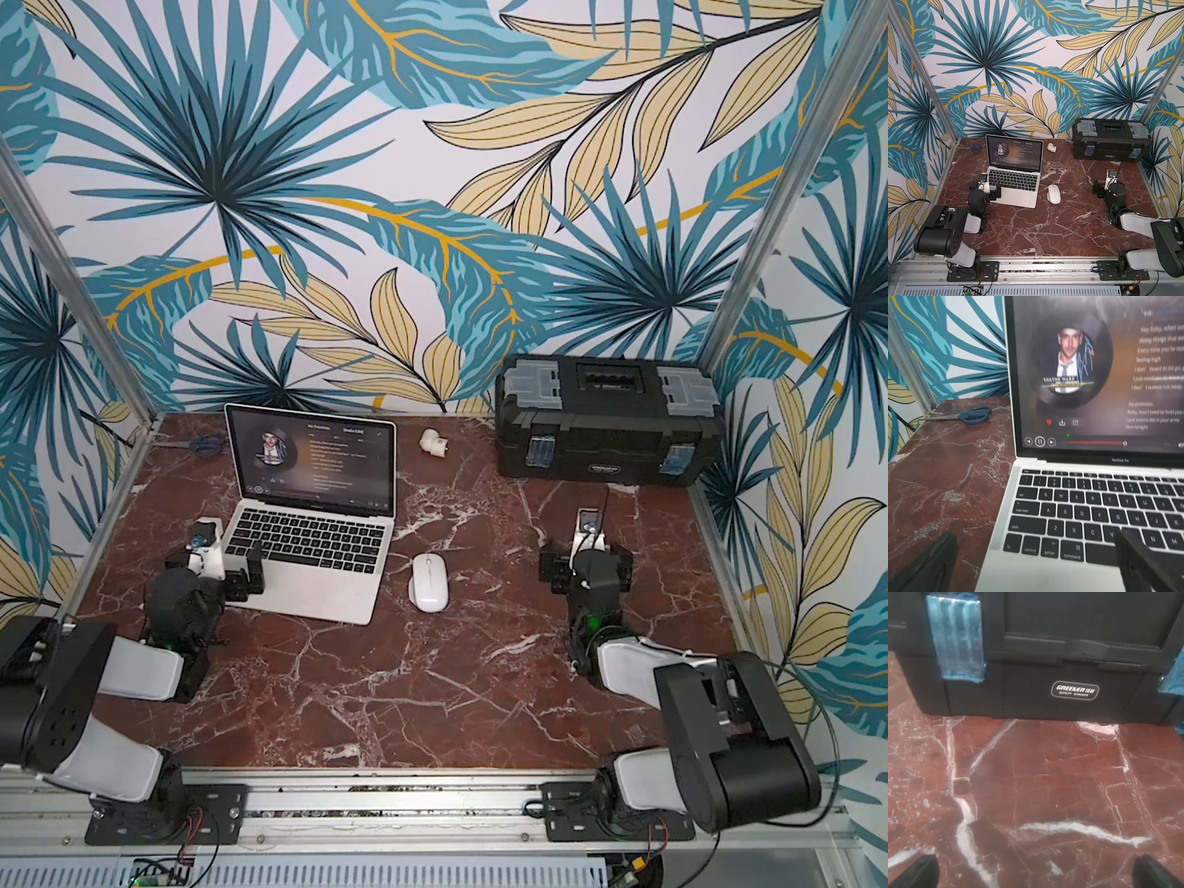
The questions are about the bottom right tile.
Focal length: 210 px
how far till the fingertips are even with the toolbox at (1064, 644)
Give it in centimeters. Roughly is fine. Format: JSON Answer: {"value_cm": 17}
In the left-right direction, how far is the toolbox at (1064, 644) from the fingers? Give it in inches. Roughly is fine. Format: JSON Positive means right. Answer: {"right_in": 1}
